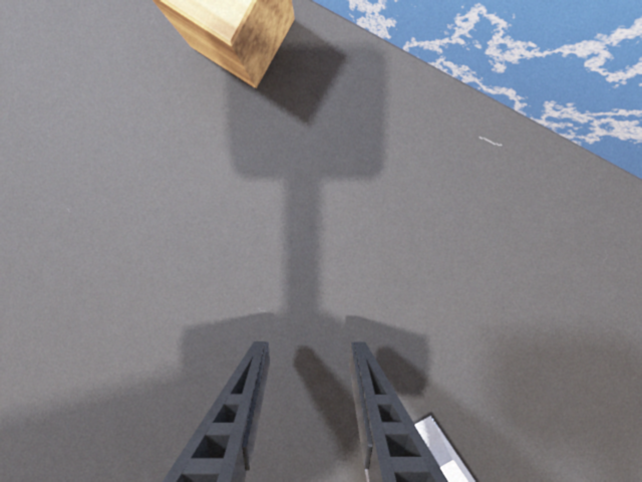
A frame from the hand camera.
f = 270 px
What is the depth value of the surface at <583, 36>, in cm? The depth is 39.7cm.
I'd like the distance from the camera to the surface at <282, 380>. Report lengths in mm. 142mm, roughly.
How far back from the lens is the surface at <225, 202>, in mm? Somewhere near 131mm.
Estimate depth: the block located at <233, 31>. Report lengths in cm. The block located at <233, 31> sits about 9.1cm away.
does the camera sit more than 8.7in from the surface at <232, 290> no
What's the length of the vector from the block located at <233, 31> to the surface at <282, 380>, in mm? Straight line: 151mm.
